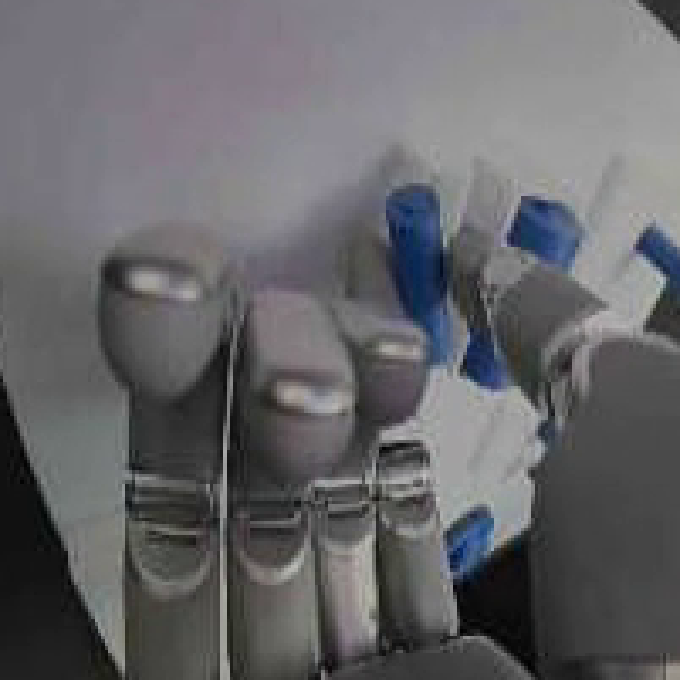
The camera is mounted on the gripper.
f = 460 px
(1) Checking: how far is point (509, 86) from point (268, 191) in cm?
Solution: 8.0 cm.
(2) Less than 30 cm from the camera: is that where point (113, 235) is?
Solution: Yes.
(3) depth from camera for point (407, 72)
Report lengths in cm.
Solution: 11.8 cm.
(4) Need depth of point (400, 55) from the camera. Report lengths in cm.
Solution: 11.4 cm.
(5) Which is at less depth: point (509, 86) or point (634, 96)?
Solution: Point (509, 86).
